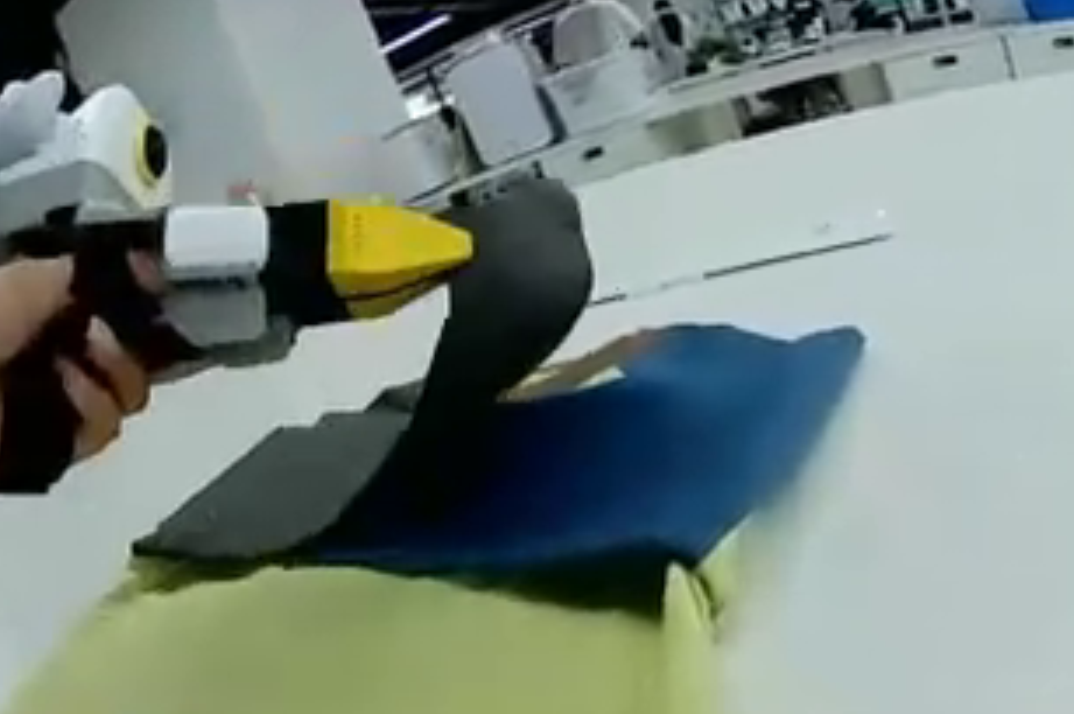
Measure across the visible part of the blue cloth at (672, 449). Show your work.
Actual span ≈ 17.9 cm
Endpoints: (404, 573), (856, 366)
Apparent span = √((856 - 404)² + (573 - 366)²) = 497 px
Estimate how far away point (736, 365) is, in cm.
29.3
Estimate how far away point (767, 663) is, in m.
0.158
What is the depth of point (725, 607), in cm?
17.8
